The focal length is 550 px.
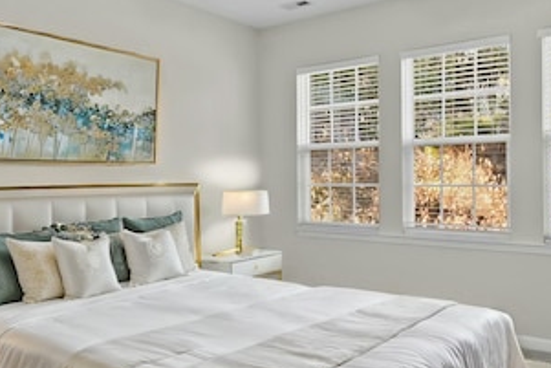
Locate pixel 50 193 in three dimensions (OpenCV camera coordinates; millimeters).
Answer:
(-1553, 59, 4072)

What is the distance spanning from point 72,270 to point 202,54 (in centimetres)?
250

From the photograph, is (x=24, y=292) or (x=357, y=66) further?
(x=357, y=66)

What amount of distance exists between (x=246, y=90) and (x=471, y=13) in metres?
2.38

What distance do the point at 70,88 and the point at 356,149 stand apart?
96.8 inches

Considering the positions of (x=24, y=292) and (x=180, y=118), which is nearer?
(x=24, y=292)

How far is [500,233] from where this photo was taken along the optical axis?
163 inches

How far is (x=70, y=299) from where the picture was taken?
3.44 m

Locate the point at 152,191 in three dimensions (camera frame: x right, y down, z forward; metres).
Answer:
(-0.99, 0.06, 4.71)

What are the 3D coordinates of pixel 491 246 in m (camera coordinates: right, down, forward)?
(1.72, 0.49, 4.17)

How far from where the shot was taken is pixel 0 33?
3.84 m

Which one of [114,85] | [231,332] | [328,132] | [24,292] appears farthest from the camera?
[328,132]

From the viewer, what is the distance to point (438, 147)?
4.54m

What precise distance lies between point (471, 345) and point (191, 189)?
121 inches

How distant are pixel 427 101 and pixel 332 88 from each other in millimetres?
1040

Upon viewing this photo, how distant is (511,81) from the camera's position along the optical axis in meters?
4.03

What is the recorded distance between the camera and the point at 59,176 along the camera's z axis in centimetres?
420

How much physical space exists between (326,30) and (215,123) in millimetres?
1394

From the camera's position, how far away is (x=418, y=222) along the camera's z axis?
4.69 m

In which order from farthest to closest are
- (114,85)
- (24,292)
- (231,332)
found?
(114,85) → (24,292) → (231,332)

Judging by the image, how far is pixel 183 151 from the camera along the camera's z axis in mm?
5034

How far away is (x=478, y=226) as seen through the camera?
4306 mm

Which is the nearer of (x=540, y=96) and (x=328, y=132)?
(x=540, y=96)
